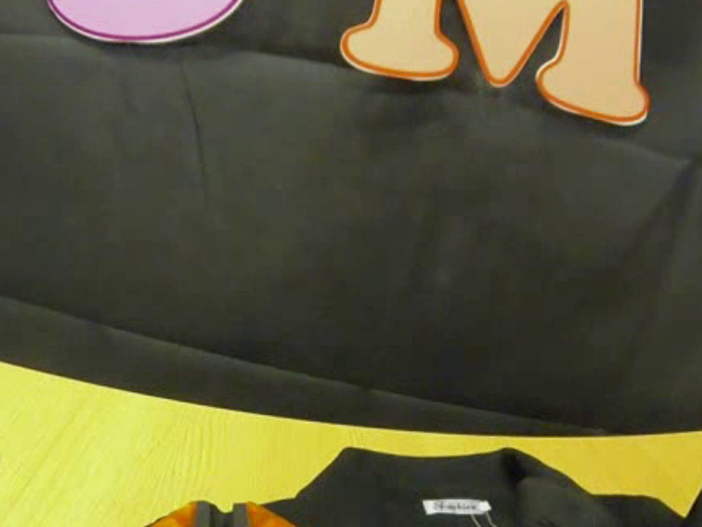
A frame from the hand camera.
What's farther from the viewpoint: the white tag @ column 458, row 508 or the point at column 132, row 89? Answer: Of the white tag @ column 458, row 508 and the point at column 132, row 89, the one sitting further away is the point at column 132, row 89.
How far away does the point at column 51, row 42 sit from the point where this was shot, in mm? Answer: From the look of it, the point at column 51, row 42 is 423mm from the camera.
What depth would a depth sensor at the camera report for the point at column 547, row 52, in mm? Answer: From the look of it, the point at column 547, row 52 is 442mm from the camera.
Depth of the point at column 626, row 185 from the viewer, in mm? Answer: The z-distance from the camera to the point at column 626, row 185 is 468mm.
Depth of the point at column 274, row 20 from the viewer, in mm? Answer: The distance between the camera and the point at column 274, row 20 comes out to 432mm.
Estimate the camera's range to the point at column 500, row 171. [mm] Answer: Along the camera's viewing axis, the point at column 500, row 171 is 466mm out.
i need the depth for the point at column 124, row 268
[mm] Answer: The point at column 124, row 268 is at a depth of 479mm.
